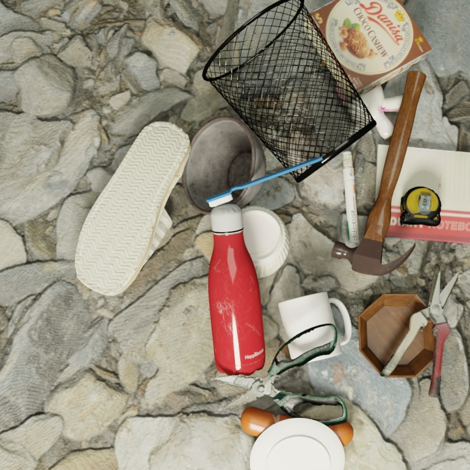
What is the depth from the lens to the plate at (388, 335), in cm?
90.4
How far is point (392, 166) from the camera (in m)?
0.89
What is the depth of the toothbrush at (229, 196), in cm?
81.0
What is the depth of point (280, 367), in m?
0.81
